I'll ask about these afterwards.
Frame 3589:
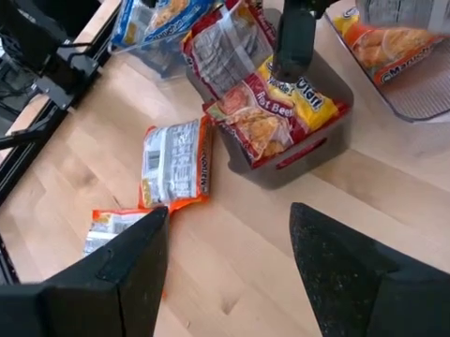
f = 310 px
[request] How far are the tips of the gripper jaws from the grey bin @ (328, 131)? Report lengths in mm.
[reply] approx. 223mm
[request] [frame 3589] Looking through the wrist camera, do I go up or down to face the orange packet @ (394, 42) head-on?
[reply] up
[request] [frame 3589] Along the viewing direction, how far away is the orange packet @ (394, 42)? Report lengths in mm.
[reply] approx. 339mm
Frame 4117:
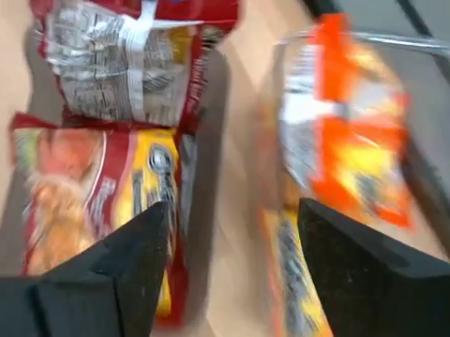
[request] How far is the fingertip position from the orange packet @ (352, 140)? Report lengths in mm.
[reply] approx. 108mm
